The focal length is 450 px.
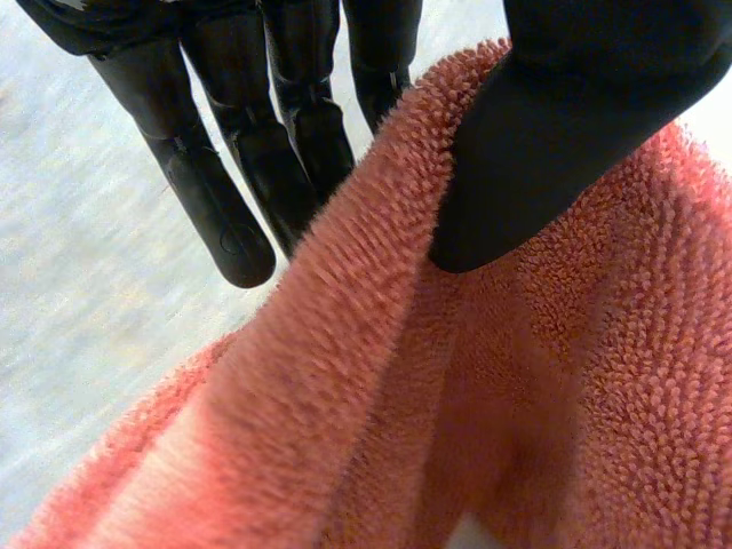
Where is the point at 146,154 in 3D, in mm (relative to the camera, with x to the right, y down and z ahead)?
(-230, -129, 466)

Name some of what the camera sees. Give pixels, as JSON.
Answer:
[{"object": "towel", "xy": [480, 379]}]

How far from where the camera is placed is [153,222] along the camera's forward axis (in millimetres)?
468

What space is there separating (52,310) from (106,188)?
13.1 centimetres

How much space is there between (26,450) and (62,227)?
216mm

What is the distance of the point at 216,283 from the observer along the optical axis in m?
0.494

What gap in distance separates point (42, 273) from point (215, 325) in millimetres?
169

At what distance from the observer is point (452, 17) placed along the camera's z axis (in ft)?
2.020

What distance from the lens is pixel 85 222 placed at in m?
0.444

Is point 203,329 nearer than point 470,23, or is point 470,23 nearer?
point 203,329

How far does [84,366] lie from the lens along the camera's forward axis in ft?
1.454

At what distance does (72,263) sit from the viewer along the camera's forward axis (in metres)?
0.440

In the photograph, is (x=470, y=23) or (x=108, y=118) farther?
(x=470, y=23)

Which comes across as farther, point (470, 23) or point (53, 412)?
point (470, 23)

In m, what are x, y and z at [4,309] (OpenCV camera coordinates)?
(-0.341, 0.029, 0.418)

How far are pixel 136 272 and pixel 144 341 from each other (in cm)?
7.2

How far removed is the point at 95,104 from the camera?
44.7 cm

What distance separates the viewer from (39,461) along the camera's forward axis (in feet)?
1.406
